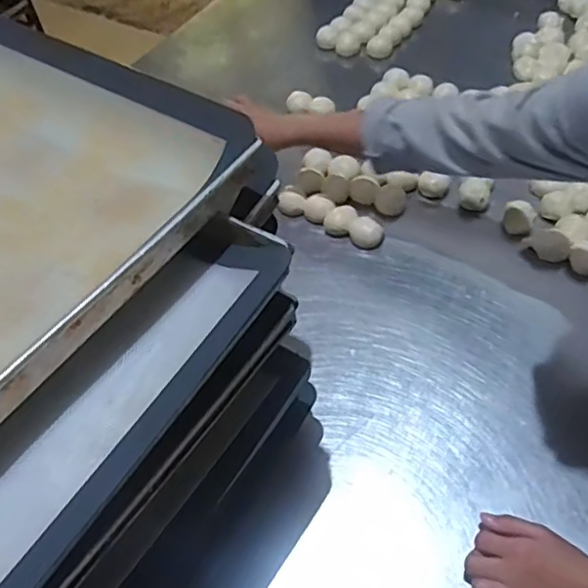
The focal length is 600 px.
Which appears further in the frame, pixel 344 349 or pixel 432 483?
pixel 344 349

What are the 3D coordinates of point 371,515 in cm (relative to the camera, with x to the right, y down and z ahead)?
(11.4, 32.6, 87.6)

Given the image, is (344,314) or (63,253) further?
(344,314)

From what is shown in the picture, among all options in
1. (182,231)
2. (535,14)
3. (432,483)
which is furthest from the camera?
(535,14)

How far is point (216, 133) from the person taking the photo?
0.484m

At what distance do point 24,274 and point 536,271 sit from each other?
622 mm

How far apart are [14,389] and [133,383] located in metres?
0.075

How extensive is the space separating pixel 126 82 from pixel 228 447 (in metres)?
0.326

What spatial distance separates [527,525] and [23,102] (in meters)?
0.591

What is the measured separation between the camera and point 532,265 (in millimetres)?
788

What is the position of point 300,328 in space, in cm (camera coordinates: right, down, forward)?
(0.8, 4.2, 73.0)

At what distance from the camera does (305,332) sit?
728 millimetres

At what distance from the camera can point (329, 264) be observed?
0.806m

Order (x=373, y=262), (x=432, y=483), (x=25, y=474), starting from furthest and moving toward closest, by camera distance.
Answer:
1. (x=373, y=262)
2. (x=432, y=483)
3. (x=25, y=474)

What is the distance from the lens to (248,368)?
458mm

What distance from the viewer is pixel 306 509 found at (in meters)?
0.591

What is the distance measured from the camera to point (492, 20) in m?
1.122

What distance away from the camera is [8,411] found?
14.23 inches

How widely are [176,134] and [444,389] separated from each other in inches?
15.77

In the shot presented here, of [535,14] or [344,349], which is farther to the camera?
[535,14]

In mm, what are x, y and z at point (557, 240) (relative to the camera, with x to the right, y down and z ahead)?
(337, -68, 763)

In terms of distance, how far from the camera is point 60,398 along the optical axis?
38.8 cm

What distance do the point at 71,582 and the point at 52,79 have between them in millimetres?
414
